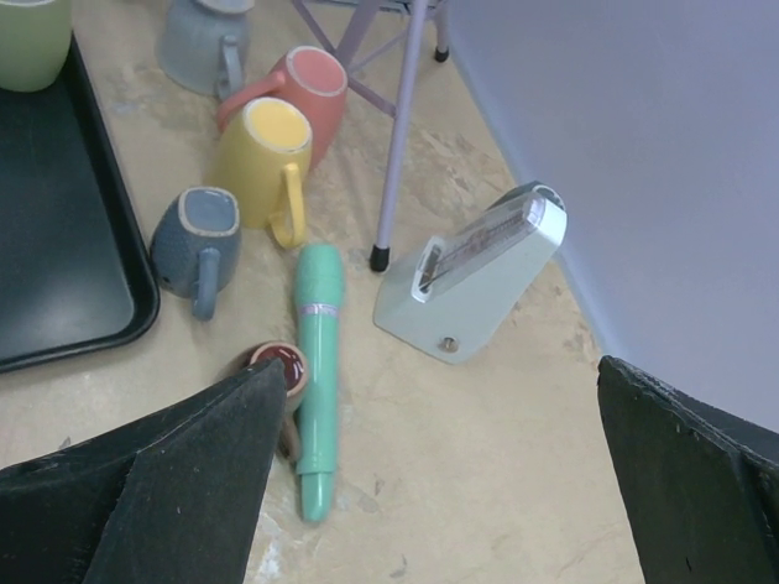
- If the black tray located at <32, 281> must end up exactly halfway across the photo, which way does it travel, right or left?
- right
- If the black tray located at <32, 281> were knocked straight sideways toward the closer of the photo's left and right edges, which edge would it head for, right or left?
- left
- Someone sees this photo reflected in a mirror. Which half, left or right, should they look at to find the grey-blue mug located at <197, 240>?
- right
